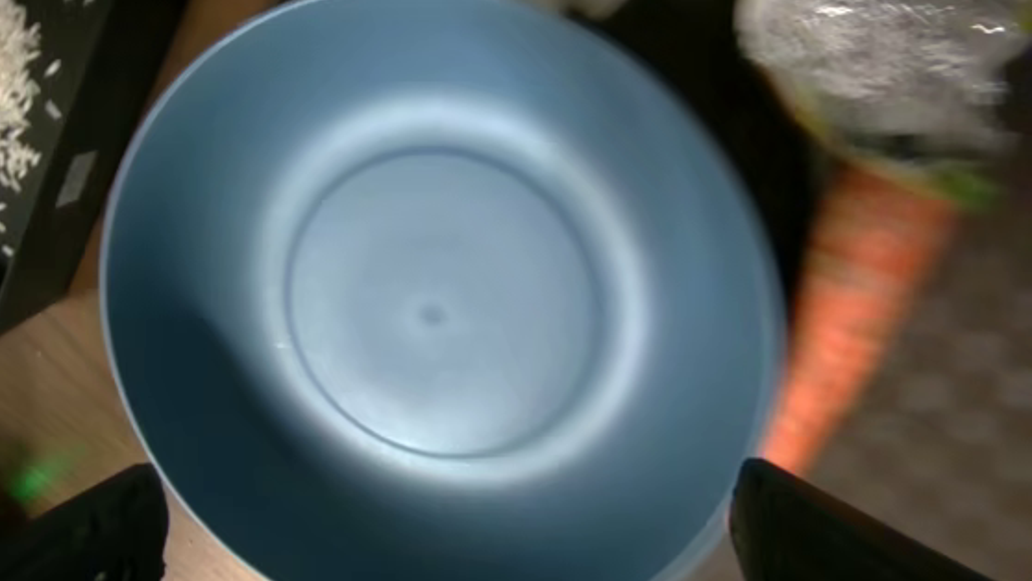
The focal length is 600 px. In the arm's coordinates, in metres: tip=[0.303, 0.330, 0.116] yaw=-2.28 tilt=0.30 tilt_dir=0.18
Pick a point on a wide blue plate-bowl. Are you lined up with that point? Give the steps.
Wide blue plate-bowl: at (442, 308)
Spot straight below the gripper: (518, 310)
Offset right in the image: about -0.028 m
Offset up in the image: about -0.001 m
Image right, in the arm's axes = (cos(yaw), sin(yaw)) = (cos(-2.28), sin(-2.28)) = (-0.651, -0.759)
Image up, in the arm's axes = (-sin(yaw), cos(yaw)) = (0.759, -0.651)
Move = offset right * image right + offset up * image up = -0.028 * (-0.651, -0.759) + (-0.001) * (0.759, -0.651) = (0.017, 0.022) m
Target = tip + move = (0.303, 0.330) + (0.017, 0.022) = (0.320, 0.352) m
Distance to move = sqrt(0.017^2 + 0.022^2) = 0.028 m
Lined up (within 0.02 m)? 0.028 >= 0.02, so no
